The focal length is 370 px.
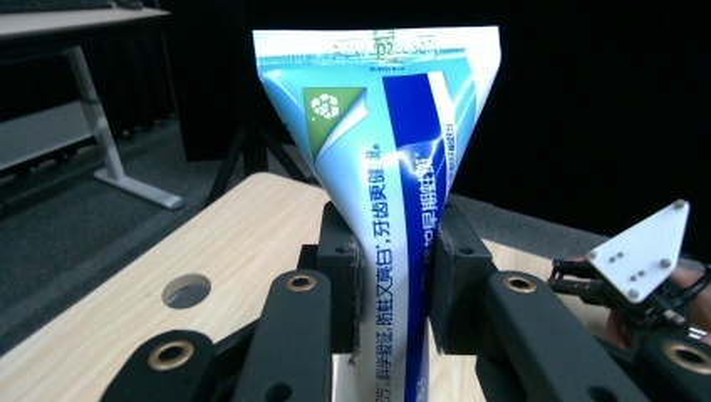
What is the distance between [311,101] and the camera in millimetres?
82

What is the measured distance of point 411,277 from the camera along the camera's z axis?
0.281 ft

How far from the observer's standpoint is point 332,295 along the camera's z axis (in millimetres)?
78

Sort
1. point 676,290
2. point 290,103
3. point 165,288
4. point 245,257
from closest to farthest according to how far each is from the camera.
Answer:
point 290,103 → point 676,290 → point 165,288 → point 245,257

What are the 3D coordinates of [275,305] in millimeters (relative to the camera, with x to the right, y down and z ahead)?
(-14, 18, 64)

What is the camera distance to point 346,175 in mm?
82

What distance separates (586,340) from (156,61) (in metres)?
2.411

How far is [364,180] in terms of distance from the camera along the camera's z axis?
0.268 ft

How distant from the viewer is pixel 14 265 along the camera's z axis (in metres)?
1.215

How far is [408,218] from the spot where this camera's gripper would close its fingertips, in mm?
30

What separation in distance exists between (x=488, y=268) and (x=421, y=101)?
0.132 ft

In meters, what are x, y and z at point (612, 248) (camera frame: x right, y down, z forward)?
(0.216, 0.040, 0.303)

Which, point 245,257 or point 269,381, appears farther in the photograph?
point 245,257

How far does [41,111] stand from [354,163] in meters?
1.738

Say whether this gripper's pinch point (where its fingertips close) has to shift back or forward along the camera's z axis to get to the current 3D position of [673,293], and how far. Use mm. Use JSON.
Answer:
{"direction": "forward", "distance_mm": 173}

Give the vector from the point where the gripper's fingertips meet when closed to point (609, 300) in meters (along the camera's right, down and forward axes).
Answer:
(0.226, 0.085, 0.222)

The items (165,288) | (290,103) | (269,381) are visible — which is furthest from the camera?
(165,288)

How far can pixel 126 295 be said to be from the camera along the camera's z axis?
37.8 centimetres

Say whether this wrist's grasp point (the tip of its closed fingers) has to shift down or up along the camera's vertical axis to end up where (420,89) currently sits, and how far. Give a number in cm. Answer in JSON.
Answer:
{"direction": "up", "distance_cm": 3.4}

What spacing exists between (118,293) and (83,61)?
53.59 inches

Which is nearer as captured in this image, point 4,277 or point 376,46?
point 376,46

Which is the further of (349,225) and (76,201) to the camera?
(76,201)

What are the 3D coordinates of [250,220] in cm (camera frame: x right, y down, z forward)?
(-14.2, 2.6, 49.4)

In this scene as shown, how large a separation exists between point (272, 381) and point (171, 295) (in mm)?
409

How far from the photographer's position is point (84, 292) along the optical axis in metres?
1.141

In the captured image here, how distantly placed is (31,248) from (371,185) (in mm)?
1672

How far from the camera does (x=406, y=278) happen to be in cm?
8.5
